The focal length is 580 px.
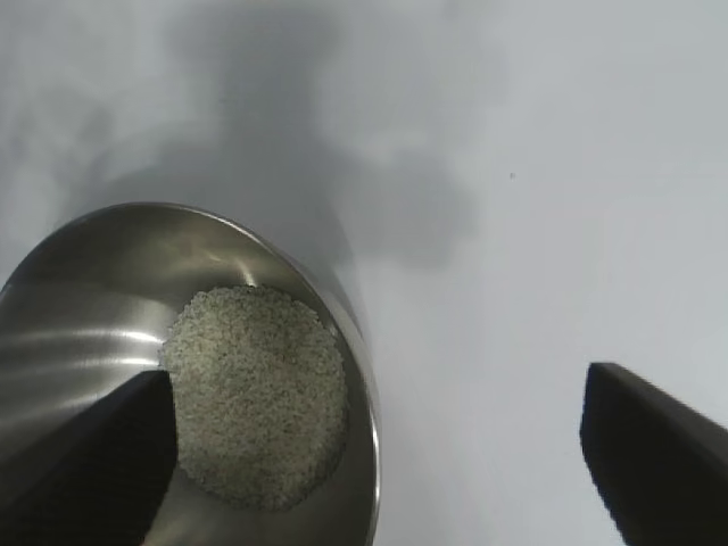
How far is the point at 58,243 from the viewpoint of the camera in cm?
24.5

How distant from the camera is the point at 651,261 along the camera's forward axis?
256 millimetres

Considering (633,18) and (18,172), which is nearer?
(633,18)

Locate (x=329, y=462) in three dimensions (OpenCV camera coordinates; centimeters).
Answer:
(-1.8, 9.5, 27.5)

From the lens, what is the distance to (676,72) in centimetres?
25.7

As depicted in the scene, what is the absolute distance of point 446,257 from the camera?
279 millimetres

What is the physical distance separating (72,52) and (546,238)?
0.933 ft

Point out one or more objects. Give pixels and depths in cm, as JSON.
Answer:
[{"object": "bowl", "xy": [67, 297], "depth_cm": 26.8}]

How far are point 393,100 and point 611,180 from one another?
10.9cm

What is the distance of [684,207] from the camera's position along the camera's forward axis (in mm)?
254

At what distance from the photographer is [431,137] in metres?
0.283

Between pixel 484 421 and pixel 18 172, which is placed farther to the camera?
pixel 18 172

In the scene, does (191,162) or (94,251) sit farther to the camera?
(191,162)

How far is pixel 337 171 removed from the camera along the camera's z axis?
295 millimetres

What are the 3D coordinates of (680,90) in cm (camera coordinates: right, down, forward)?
(13.6, -7.4, 25.6)

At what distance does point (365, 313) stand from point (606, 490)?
0.597 feet

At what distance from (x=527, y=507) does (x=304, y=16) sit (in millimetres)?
263

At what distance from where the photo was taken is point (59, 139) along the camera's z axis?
0.339 m
